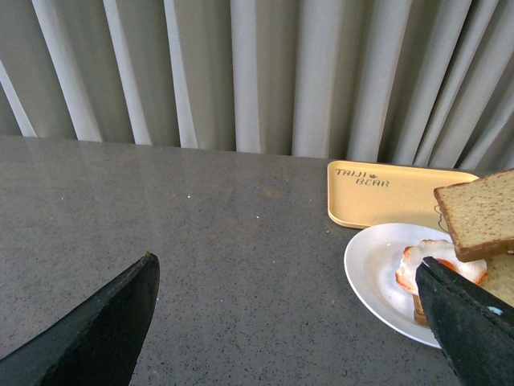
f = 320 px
approach-axis distance from the fingertips to the plate at 373,253	26.1 cm
the fried egg at 442,249 depth estimate	38.9 cm
remaining fingertip advance to the slice at 477,208	21.8 cm
